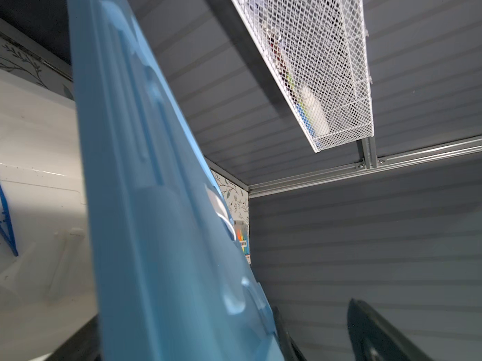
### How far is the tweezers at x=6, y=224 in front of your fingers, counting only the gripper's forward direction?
about 194 millimeters

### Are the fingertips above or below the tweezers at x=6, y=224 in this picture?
below

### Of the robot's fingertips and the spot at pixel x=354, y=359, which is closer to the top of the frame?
the robot's fingertips

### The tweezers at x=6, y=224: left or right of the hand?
left

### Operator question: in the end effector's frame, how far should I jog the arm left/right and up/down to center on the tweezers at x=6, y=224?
301 millimeters to the left, 97 millimeters down

